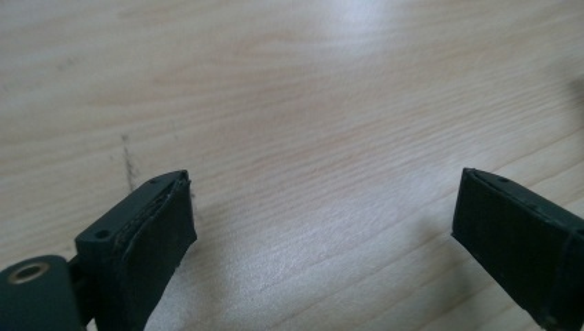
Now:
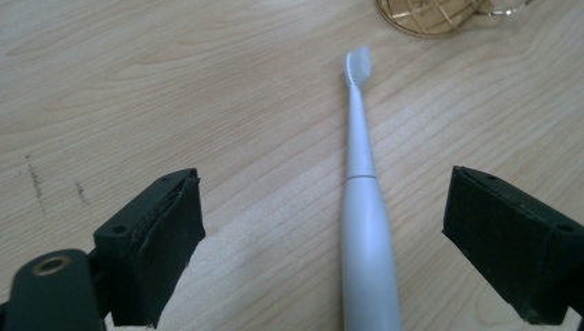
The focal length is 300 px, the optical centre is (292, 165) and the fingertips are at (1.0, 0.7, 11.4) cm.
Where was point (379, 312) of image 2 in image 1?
out of view
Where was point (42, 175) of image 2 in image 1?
[139, 166]
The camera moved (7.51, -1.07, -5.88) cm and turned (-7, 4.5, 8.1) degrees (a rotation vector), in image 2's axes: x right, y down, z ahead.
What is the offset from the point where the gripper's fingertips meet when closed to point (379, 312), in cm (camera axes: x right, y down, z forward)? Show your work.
Same point in image 1: out of view, so can't triangulate
Estimated depth ≈ 13.1 cm
Right of the camera = (x − centre x) × depth ÷ focal length = (379 − 292) × 13.1 ÷ 300 = 3.8 cm
Down from the camera = (y − centre y) × depth ÷ focal length = (312 − 165) × 13.1 ÷ 300 = 6.4 cm
From the fingertips = (right, down, depth) − fingertips = (3.8, 6.4, 13.1) − (1.0, 0.7, 11.4) = (2.8, 5.7, 1.7) cm
Is that point where the fingertips would close? no
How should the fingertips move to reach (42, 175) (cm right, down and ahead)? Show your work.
Same point in image 1: (139, 166)
Lens distortion: small
With the camera's turn undone = (139, 166) rotated by (7, -4.5, -8.1) degrees = (107, 153)
Disparity in x = 107 − 42 = 65 px
Pixels from centre = 107 − 292 = -185 px
Depth = (focal length × move right − pixels from centre × move ahead) ÷ disparity = (300 × 7.51 − (-185) × (-5.88)) ÷ 65 = (2253 − 1087.8) ÷ 65 = 1165.2 ÷ 65 = 17.9 cm
Right of the camera ≈ -15.1 cm
Down from the camera ≈ 0.6 cm
From the fingertips = (right, down, depth) − fingertips = (-15.1, 0.6, 17.9) − (1.0, 0.7, 11.4) = (-16.1, -0.1, 6.5) cm
Is that point where the fingertips would close? no
